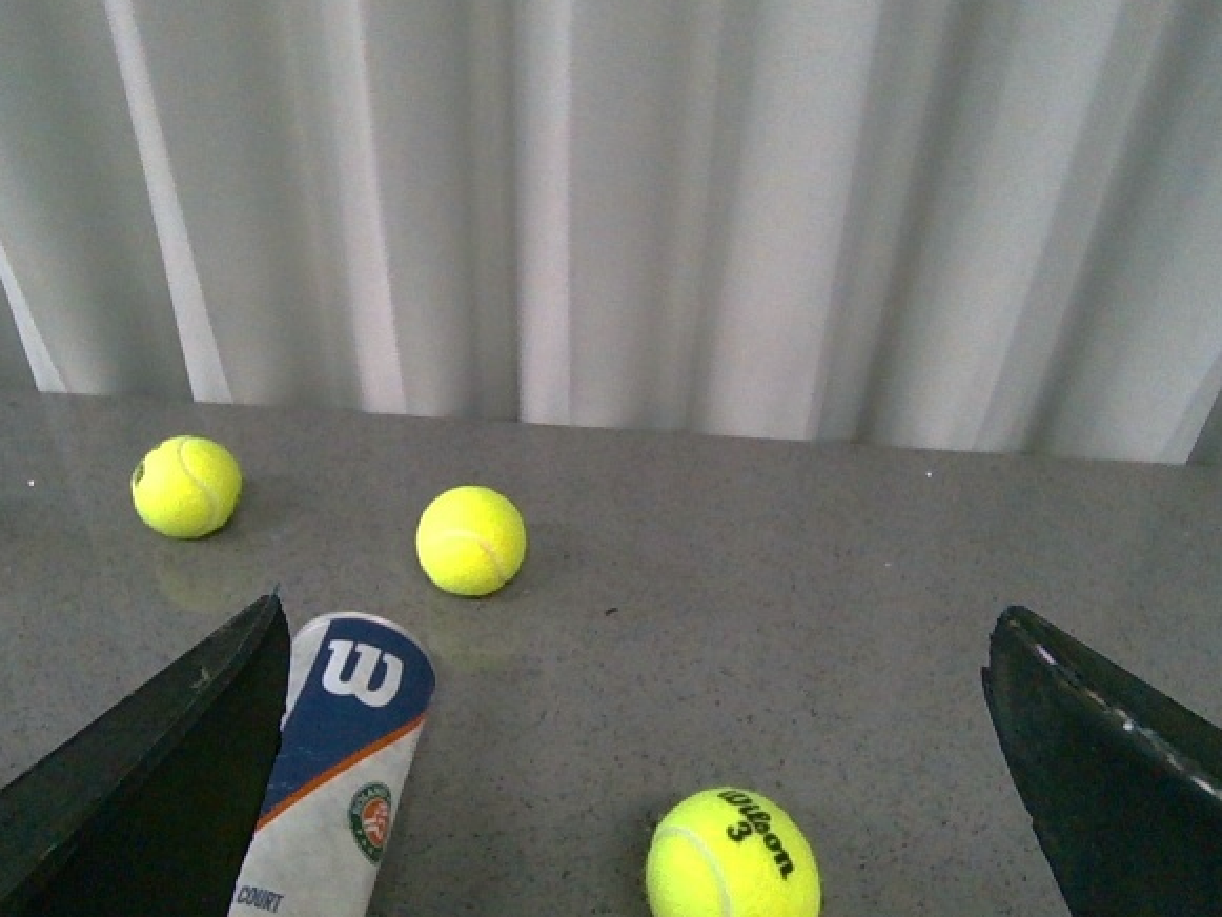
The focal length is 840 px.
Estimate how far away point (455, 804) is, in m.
0.402
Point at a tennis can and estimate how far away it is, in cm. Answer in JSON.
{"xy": [350, 754], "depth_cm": 34.9}
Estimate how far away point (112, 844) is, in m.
0.068
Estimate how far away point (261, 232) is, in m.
0.690
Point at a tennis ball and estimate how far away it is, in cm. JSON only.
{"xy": [728, 861], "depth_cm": 31.3}
